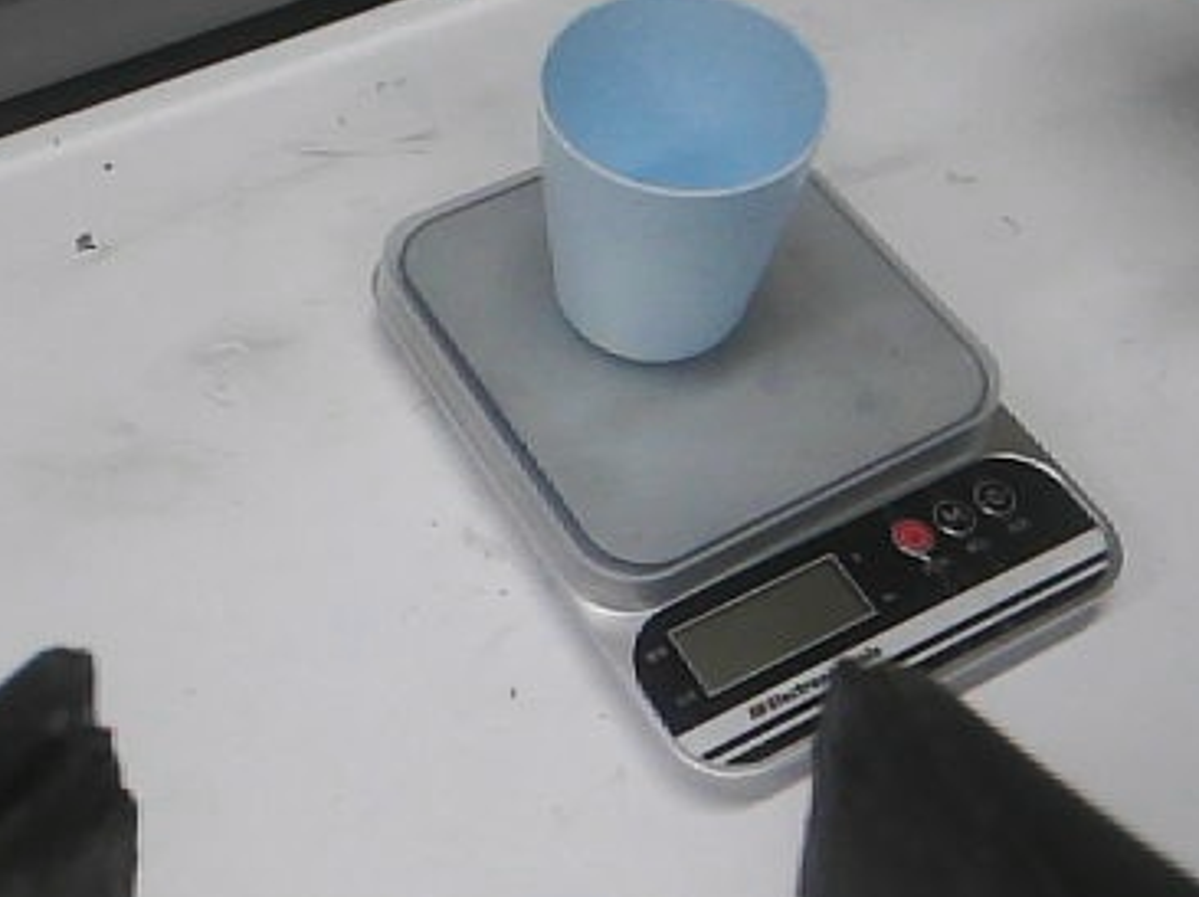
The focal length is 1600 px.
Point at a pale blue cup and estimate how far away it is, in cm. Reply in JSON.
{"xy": [686, 99], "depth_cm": 44.0}
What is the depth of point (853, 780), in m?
0.11
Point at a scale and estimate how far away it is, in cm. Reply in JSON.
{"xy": [817, 492], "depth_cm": 43.8}
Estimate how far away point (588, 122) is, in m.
0.43
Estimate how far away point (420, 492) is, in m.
0.48
